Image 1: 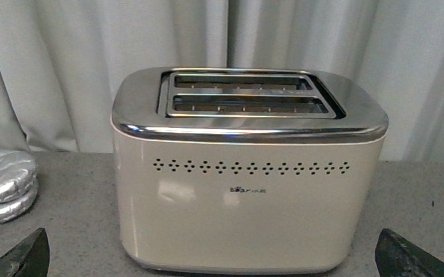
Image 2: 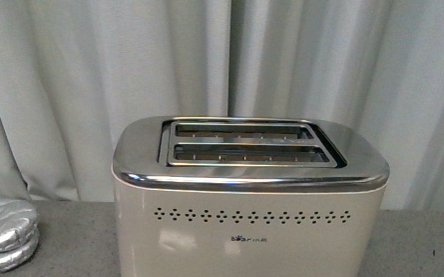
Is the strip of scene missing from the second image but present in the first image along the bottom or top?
bottom
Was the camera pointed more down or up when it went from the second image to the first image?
down
